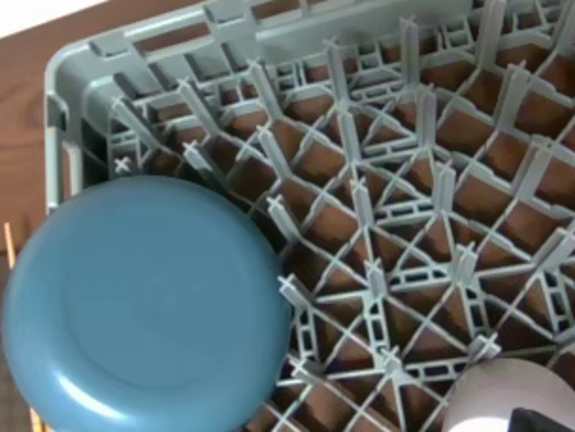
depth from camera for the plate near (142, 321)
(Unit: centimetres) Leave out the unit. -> 36.7
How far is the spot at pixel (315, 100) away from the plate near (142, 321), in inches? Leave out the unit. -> 9.4
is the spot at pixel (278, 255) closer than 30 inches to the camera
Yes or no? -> Yes.
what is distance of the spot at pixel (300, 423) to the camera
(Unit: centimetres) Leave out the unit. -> 43.6
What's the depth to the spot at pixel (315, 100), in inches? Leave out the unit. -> 20.0
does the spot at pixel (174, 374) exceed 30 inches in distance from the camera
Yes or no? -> No.
